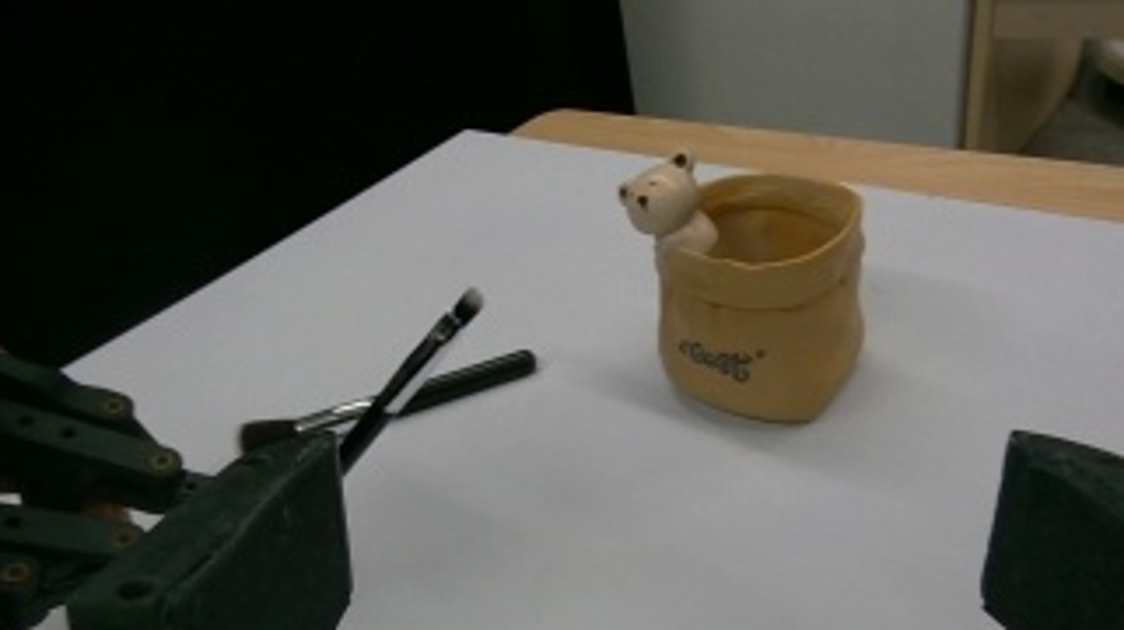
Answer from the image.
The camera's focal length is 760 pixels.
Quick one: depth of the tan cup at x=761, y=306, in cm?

About 27.0 centimetres

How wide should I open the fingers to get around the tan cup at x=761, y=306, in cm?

About 7.2 centimetres

